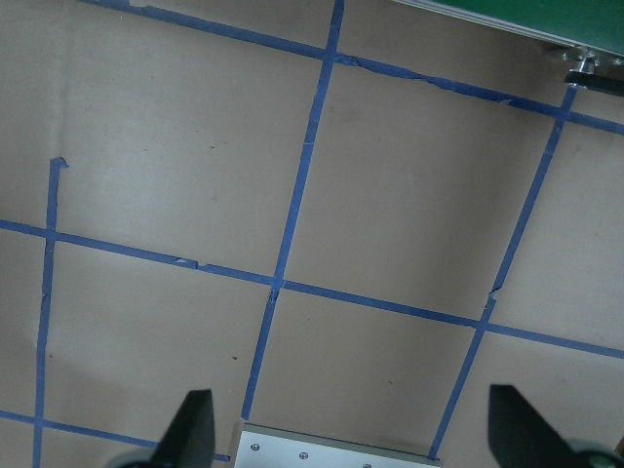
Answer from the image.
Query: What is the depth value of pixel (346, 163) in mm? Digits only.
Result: 460
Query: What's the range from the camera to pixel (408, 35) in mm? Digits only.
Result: 424
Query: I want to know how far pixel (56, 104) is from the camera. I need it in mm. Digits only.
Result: 441
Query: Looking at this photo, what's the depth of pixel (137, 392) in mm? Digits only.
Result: 541
